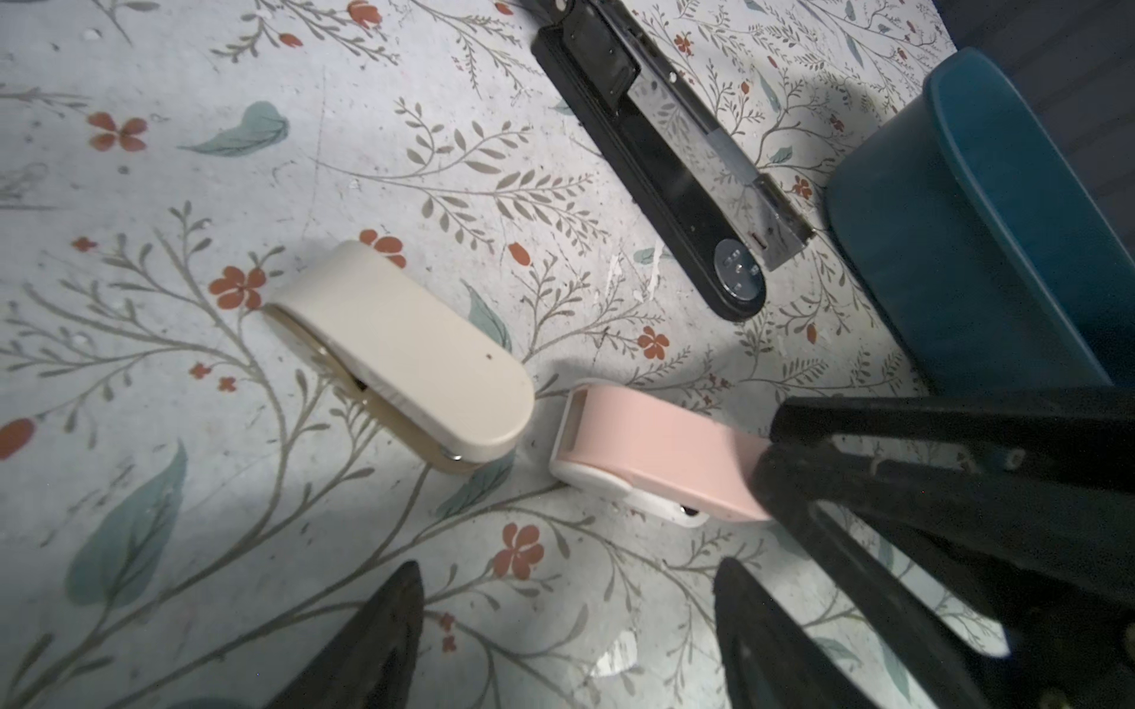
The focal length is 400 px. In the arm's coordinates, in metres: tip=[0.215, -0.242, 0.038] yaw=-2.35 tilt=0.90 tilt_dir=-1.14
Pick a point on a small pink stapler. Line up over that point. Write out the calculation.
Small pink stapler: at (640, 451)
Going straight down, the gripper lands at: (525, 570)
Offset right in the picture ~ 0.021 m
Offset up in the picture ~ 0.029 m
Picture right, in the arm's axes = (cos(yaw), sin(yaw)) = (cos(-2.35), sin(-2.35)) = (-0.703, -0.711)
Picture up, in the arm's axes = (-sin(yaw), cos(yaw)) = (0.711, -0.703)
Move = offset right * picture right + offset up * picture up = 0.021 * (-0.703, -0.711) + 0.029 * (0.711, -0.703) = (0.006, -0.035) m
New position = tip + move = (0.215, -0.242) + (0.006, -0.035) = (0.221, -0.277) m
Distance to move = sqrt(0.006**2 + (-0.035)**2) = 0.036 m
Lined up already (within 0.02 m)? 0.036 >= 0.02, so no
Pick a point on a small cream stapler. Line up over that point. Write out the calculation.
Small cream stapler: at (435, 380)
Going straight down, the gripper lands at: (525, 570)
Offset right in the picture ~ -0.034 m
Offset up in the picture ~ 0.041 m
Picture right, in the arm's axes = (cos(yaw), sin(yaw)) = (cos(-2.35), sin(-2.35)) = (-0.703, -0.711)
Picture up, in the arm's axes = (-sin(yaw), cos(yaw)) = (0.711, -0.703)
Move = offset right * picture right + offset up * picture up = -0.034 * (-0.703, -0.711) + 0.041 * (0.711, -0.703) = (0.053, -0.005) m
New position = tip + move = (0.215, -0.242) + (0.053, -0.005) = (0.268, -0.247) m
Distance to move = sqrt(0.053**2 + (-0.005)**2) = 0.053 m
Lined up already (within 0.02 m)? 0.053 >= 0.02, so no
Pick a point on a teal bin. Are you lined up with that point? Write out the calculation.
Teal bin: at (987, 257)
Going straight down, the gripper lands at: (525, 570)
Offset right in the picture ~ 0.201 m
Offset up in the picture ~ 0.117 m
Picture right, in the arm's axes = (cos(yaw), sin(yaw)) = (cos(-2.35), sin(-2.35)) = (-0.703, -0.711)
Picture up, in the arm's axes = (-sin(yaw), cos(yaw)) = (0.711, -0.703)
Move = offset right * picture right + offset up * picture up = 0.201 * (-0.703, -0.711) + 0.117 * (0.711, -0.703) = (-0.058, -0.225) m
New position = tip + move = (0.215, -0.242) + (-0.058, -0.225) = (0.157, -0.467) m
Distance to move = sqrt((-0.058)**2 + (-0.225)**2) = 0.232 m
Lined up (within 0.02 m)? 0.232 >= 0.02, so no
